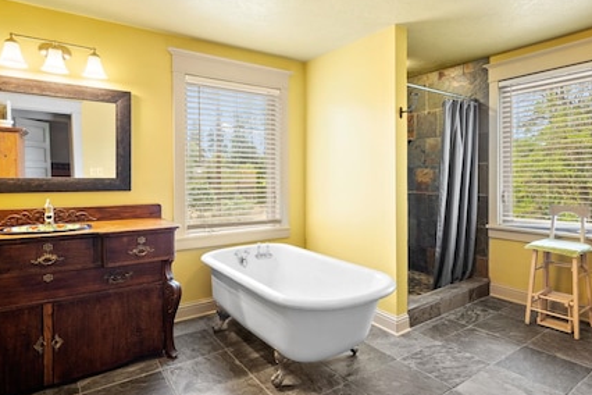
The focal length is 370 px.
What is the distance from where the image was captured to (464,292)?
335cm

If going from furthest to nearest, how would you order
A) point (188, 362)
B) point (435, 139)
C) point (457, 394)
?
1. point (435, 139)
2. point (188, 362)
3. point (457, 394)

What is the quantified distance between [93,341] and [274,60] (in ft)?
9.03

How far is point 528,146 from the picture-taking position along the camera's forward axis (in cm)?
322

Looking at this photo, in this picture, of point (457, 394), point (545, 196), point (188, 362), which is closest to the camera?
point (457, 394)

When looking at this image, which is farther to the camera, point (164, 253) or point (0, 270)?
point (164, 253)

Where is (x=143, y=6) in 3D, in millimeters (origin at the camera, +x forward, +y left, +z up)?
(2639, 1044, 1338)

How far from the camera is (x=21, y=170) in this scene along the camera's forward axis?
8.97 ft

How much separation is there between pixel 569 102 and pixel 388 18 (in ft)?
5.69

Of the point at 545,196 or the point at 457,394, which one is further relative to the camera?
the point at 545,196

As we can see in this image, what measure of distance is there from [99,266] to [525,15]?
3426mm

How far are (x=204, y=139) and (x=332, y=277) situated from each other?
65.4 inches

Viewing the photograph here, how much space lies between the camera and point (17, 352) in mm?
2287

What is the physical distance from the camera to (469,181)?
3534 millimetres

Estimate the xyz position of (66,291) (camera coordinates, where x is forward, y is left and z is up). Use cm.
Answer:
(240, 135, -55)

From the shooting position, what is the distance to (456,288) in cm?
341

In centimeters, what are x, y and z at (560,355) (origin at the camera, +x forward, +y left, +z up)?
(242, -181, -107)

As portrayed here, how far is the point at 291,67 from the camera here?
3789mm

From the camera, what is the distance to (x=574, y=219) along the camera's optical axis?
298cm

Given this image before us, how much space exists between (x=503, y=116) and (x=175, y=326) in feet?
11.5

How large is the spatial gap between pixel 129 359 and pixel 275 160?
204 centimetres

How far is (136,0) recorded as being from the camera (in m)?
2.56
